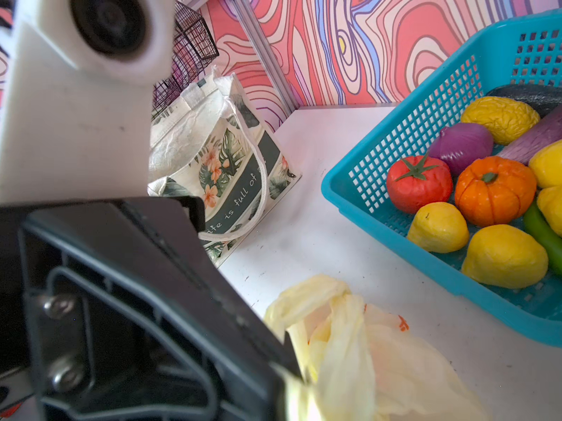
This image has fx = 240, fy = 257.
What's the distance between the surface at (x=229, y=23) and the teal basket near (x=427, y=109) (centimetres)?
approximately 60.1 centimetres
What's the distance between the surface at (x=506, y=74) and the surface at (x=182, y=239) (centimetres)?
approximately 50.4 centimetres
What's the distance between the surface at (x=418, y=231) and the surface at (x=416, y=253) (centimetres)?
approximately 8.9 centimetres
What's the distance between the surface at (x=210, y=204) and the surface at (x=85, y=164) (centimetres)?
approximately 31.6 centimetres
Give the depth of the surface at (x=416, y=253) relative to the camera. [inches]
approximately 8.2 inches
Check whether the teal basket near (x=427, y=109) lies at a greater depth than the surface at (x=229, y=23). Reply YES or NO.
NO
